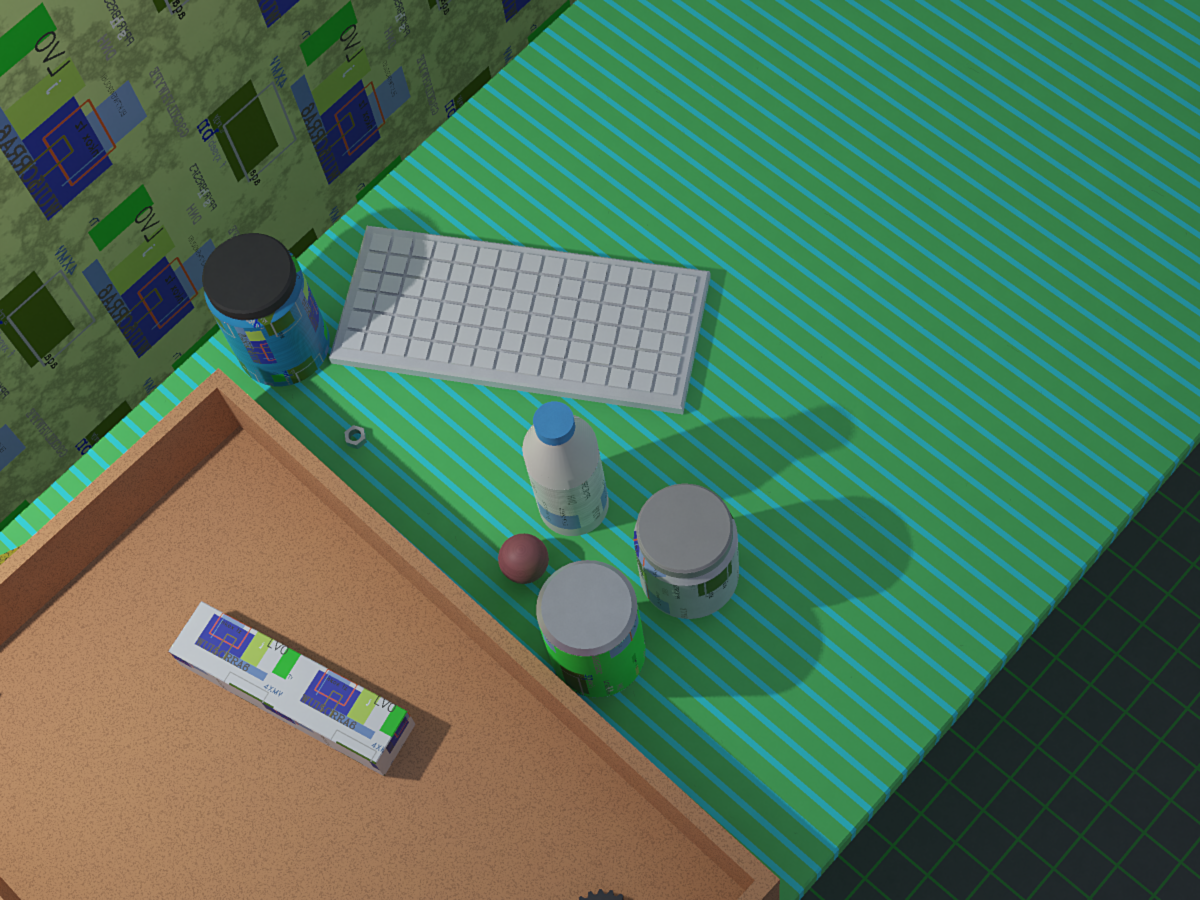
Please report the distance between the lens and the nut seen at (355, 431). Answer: 1.59 metres
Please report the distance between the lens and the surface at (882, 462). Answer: 1.54 metres
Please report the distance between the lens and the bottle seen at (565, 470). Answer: 1.43 metres
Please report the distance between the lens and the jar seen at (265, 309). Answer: 1.50 metres
